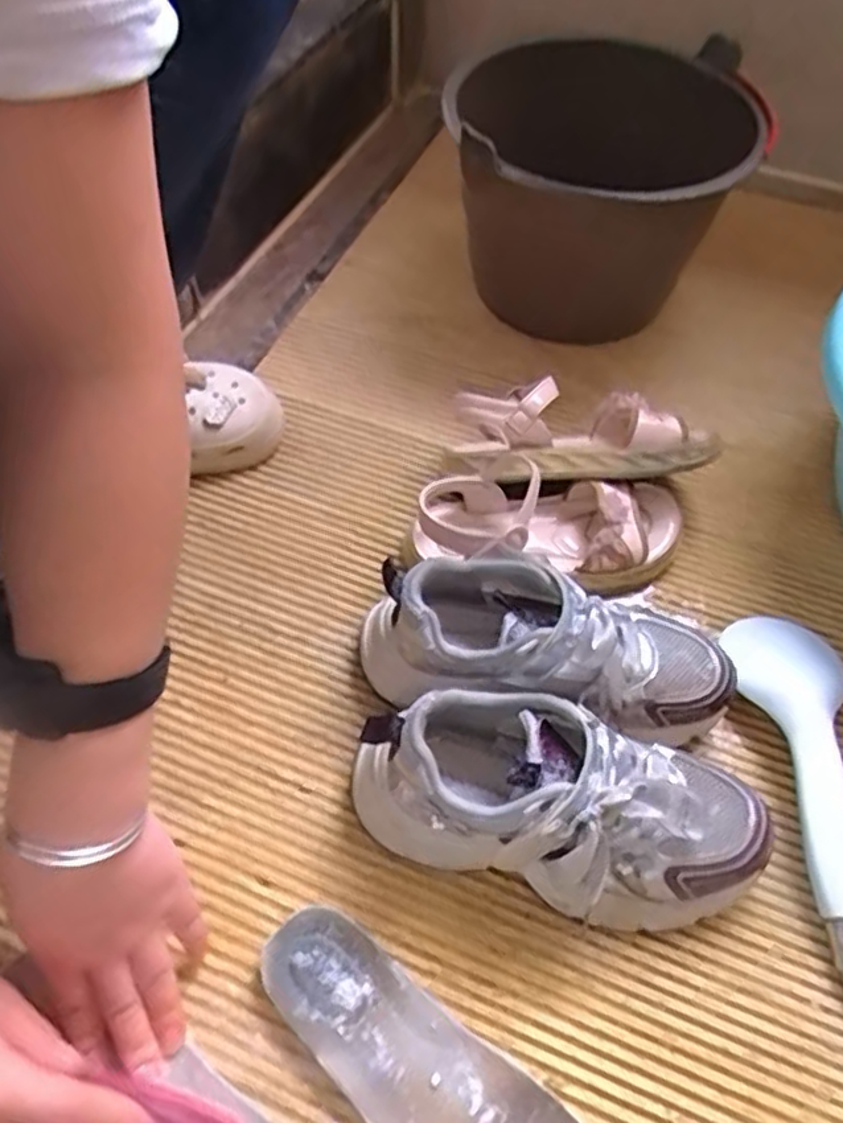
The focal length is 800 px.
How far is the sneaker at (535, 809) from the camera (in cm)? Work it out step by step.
Opposite edges: (362, 729), (762, 873)
Physical size parallel to the image plane ≈ 24.7 cm
Size in the image = √((762 − 362)² + (873 − 729)²) = 425 px
Distance = focal length × physical size / size in the image = 800 × 24.7 / 425 = 46.5 cm
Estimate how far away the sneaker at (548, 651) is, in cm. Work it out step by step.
Opposite edges: (362, 623), (736, 677)
Physical size parallel to the image plane ≈ 24.6 cm
Size in the image = √((736 − 362)² + (677 − 623)²) = 378 px
Distance = focal length × physical size / size in the image = 800 × 24.6 / 378 = 52.1 cm
